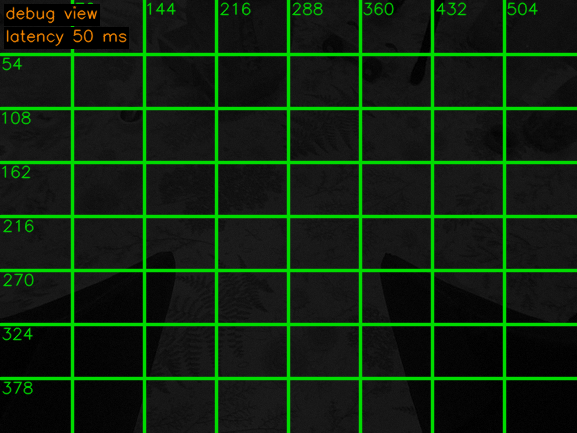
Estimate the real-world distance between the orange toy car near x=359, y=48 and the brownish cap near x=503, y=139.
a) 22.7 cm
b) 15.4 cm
a

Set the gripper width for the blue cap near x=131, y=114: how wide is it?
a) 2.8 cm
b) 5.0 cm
a

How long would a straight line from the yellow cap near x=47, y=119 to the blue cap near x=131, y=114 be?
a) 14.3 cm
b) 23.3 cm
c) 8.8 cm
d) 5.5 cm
c

